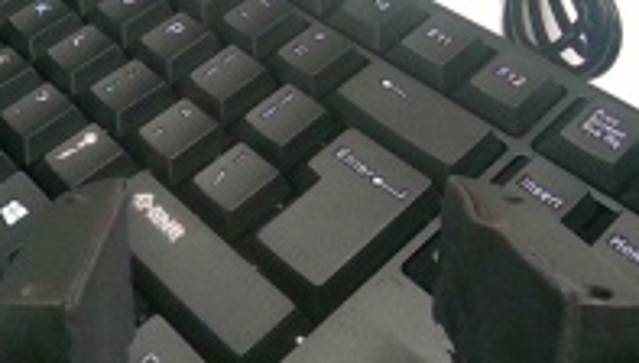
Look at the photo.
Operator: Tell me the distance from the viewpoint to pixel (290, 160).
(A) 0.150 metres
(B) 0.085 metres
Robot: A
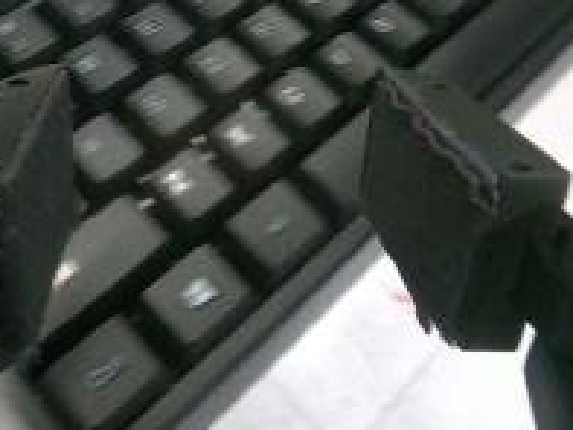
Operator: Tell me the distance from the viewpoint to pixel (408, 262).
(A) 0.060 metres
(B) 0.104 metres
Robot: B
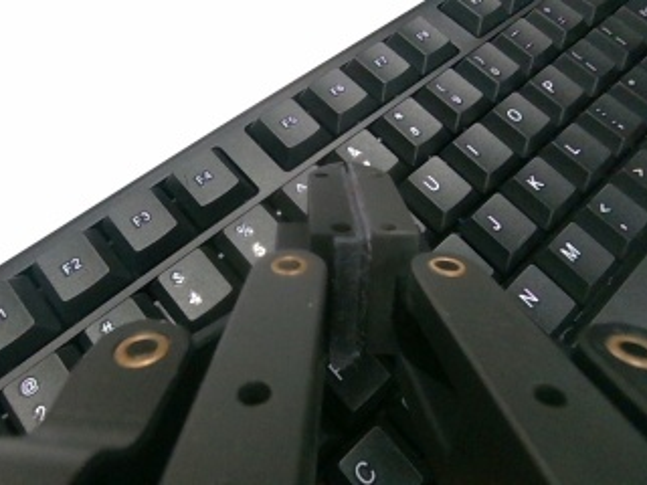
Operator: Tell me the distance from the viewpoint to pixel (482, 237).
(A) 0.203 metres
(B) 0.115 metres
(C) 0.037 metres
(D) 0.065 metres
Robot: B
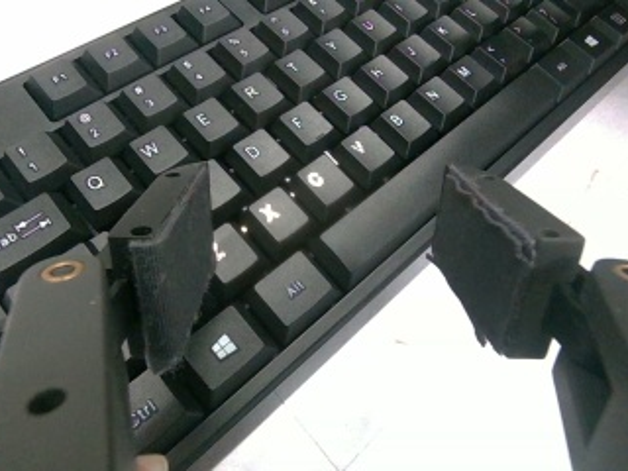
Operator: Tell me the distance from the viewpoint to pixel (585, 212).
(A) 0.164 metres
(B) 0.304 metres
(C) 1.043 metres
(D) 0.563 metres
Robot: A
